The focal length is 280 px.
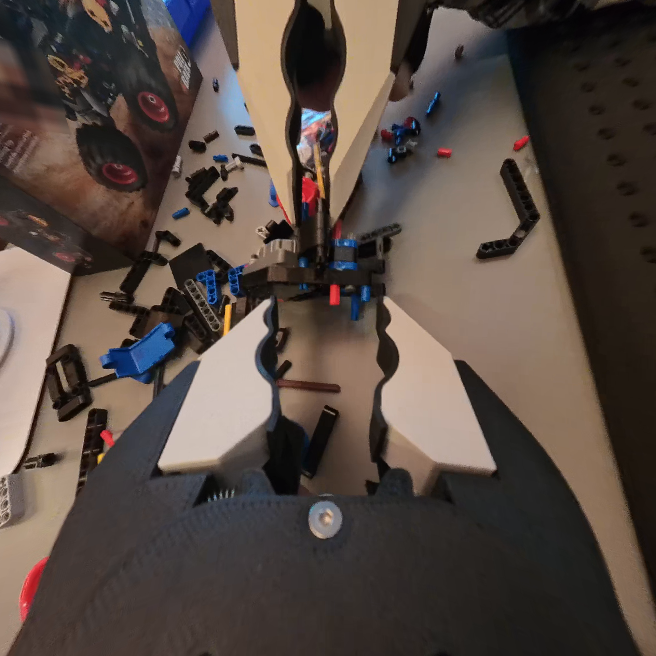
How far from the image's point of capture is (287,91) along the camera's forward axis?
115 mm

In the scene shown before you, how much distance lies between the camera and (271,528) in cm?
4.8

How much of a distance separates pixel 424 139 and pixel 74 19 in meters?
0.27

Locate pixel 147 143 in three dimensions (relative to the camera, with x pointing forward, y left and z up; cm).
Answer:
(25.1, 16.4, 16.8)

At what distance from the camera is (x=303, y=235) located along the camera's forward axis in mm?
136

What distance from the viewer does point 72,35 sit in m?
0.19

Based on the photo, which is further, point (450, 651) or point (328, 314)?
point (328, 314)

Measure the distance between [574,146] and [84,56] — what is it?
0.34 m

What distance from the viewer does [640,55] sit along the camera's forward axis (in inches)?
7.20

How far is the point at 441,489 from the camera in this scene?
0.06m

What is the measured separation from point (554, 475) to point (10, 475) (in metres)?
0.30

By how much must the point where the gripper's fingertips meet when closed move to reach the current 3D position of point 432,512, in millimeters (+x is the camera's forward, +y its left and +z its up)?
(-102, -19, -49)

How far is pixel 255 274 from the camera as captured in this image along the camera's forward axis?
15.0 centimetres

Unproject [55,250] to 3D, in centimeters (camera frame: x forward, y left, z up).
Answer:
(21.9, 21.7, 6.2)

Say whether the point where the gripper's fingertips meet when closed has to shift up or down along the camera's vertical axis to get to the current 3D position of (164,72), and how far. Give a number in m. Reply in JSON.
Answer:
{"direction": "up", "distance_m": 0.235}

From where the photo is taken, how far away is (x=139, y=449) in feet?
0.21

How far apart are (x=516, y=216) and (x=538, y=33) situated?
159 millimetres

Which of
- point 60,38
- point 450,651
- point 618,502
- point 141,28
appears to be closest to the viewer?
point 450,651

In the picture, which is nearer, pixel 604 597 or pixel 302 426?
pixel 604 597

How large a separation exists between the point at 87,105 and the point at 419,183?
0.25 m

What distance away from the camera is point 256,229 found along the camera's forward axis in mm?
223

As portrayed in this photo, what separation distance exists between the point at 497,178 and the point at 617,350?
13.5 centimetres

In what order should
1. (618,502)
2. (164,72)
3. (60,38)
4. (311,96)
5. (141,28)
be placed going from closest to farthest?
(618,502) < (311,96) < (60,38) < (141,28) < (164,72)

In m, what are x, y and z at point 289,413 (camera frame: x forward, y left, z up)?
(0.170, 0.024, -0.053)

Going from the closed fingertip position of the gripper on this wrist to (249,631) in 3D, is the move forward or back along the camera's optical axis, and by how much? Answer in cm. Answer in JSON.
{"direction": "back", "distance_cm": 11.4}

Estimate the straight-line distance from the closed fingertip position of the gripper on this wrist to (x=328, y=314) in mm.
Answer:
36

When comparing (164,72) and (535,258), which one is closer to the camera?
(535,258)
